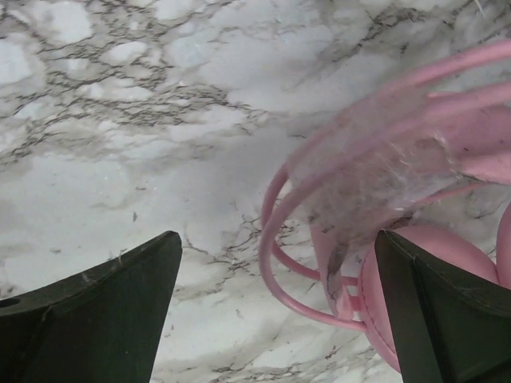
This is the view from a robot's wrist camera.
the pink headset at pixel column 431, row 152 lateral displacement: 2 in right
